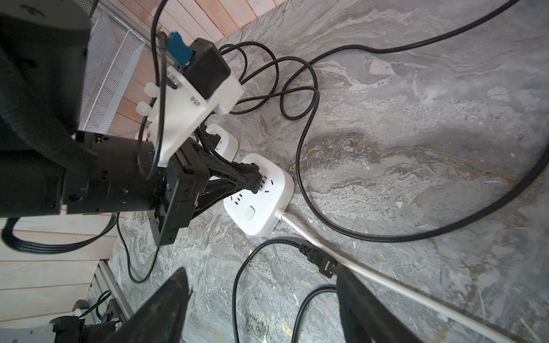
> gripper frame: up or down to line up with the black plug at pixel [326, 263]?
down
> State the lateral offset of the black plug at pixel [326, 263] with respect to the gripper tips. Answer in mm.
64 millimetres right
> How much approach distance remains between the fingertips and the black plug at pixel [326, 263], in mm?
74 millimetres
